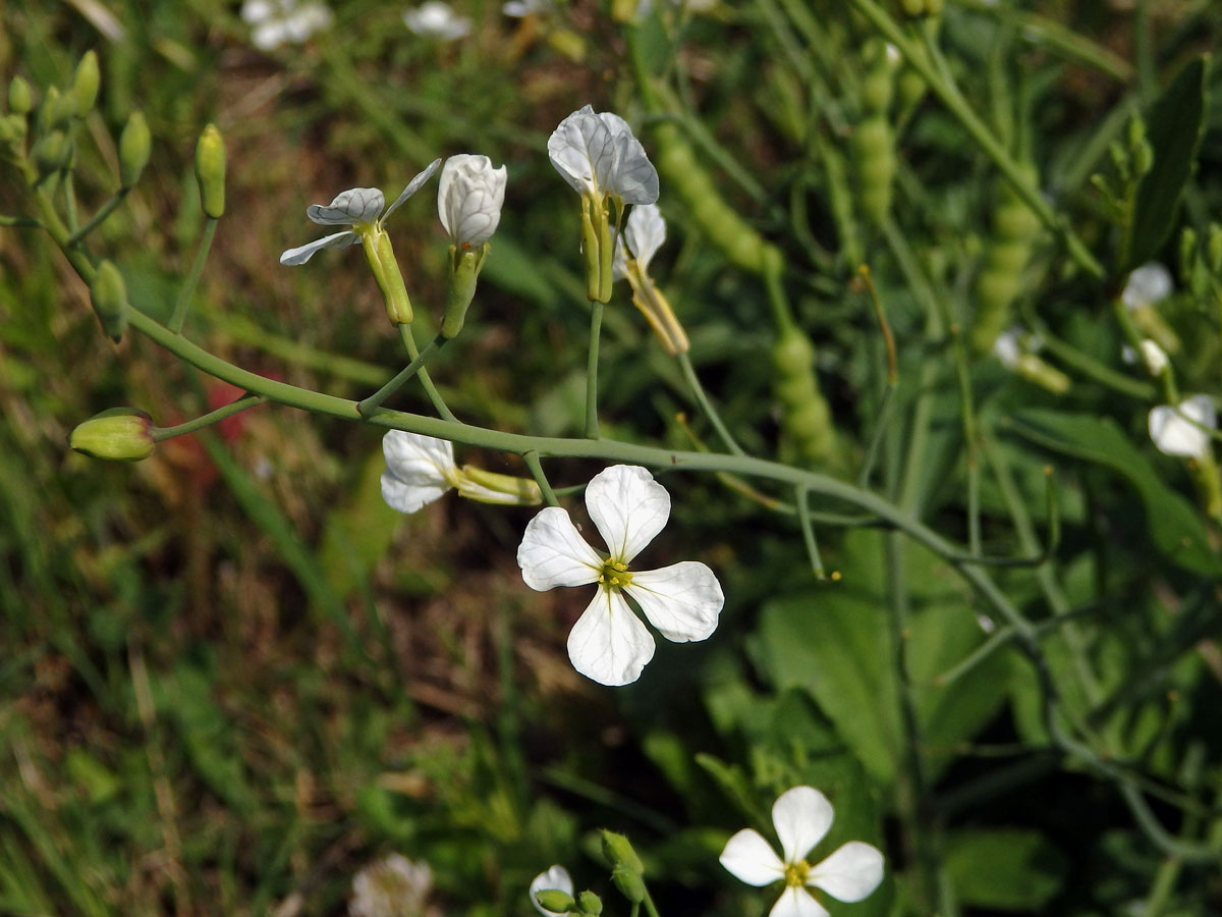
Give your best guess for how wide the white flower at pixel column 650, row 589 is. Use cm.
2 centimetres
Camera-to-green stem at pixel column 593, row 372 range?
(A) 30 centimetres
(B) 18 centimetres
B
